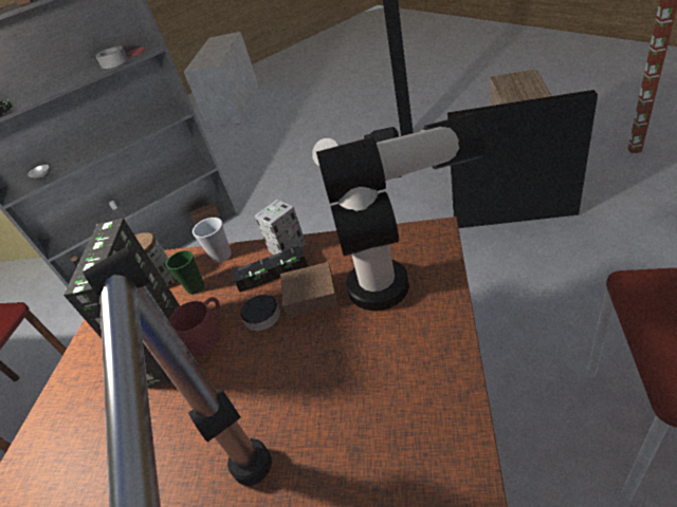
Operator: So which is further, the cup at (186, 273) or the spot at pixel (528, 329)?
Robot: the spot at pixel (528, 329)
Operator: Determine whether the spot at pixel (376, 298) is located at a distance greater than 80 inches from the camera.
Robot: no
Operator: How far back from the lens is the box at (308, 290)?
Robot: approx. 42.1 inches
Operator: Find the depth of the spot at pixel (382, 277).
Robot: approx. 40.0 inches
Operator: Distance of the spot at pixel (168, 312) from the lens?
Robot: approx. 42.5 inches
Operator: From the camera, how far is the spot at pixel (270, 218)?
Robot: approx. 45.8 inches
Operator: So which is further, the spot at pixel (245, 202) or the spot at pixel (235, 471)?
Robot: the spot at pixel (245, 202)
